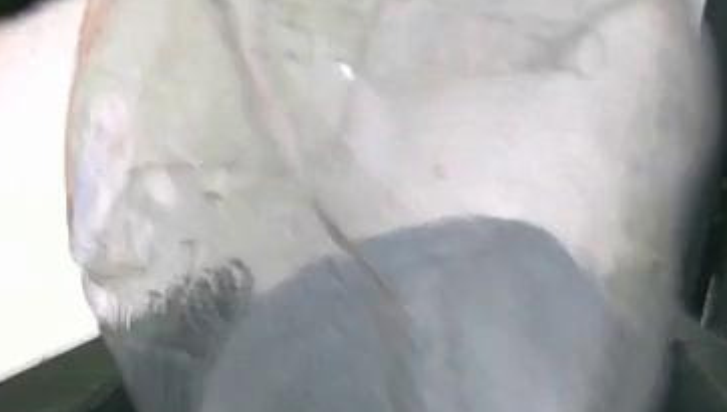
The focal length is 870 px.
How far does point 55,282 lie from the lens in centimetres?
39.2

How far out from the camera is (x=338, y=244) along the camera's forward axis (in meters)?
0.086

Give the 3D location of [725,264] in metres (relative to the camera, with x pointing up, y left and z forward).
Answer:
(-0.026, -0.161, 0.370)

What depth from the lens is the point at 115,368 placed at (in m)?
0.098

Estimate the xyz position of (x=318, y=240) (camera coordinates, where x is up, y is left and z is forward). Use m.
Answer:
(-0.003, 0.004, 0.086)

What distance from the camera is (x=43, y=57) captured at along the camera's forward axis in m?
0.441

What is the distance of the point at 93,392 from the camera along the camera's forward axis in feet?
0.308

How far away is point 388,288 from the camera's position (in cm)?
8.4

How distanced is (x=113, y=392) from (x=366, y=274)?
31mm

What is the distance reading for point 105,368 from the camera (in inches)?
3.92

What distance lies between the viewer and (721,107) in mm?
406

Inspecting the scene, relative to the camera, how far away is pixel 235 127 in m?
0.088

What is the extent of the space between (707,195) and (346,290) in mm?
346

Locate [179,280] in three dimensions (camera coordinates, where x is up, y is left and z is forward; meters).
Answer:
(-0.007, 0.018, 0.087)
